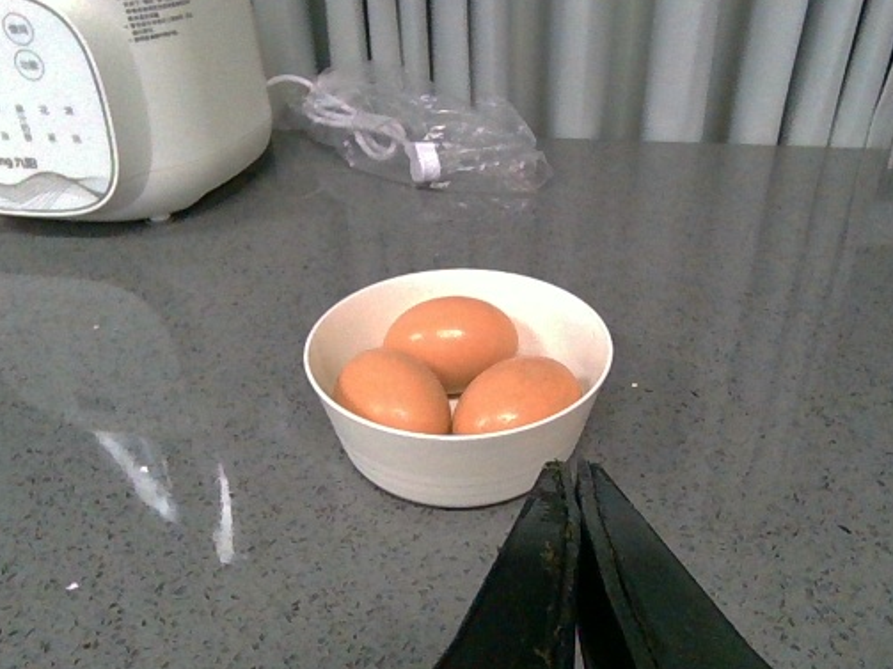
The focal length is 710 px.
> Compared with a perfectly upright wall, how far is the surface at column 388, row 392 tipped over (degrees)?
Approx. 76°
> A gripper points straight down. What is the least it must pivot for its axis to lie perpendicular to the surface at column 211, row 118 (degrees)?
Approx. 89°
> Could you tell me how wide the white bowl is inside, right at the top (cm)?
Approx. 11 centimetres
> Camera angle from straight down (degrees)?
Approx. 58°
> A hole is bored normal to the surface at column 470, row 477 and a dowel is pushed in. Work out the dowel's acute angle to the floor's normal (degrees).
Approx. 74°
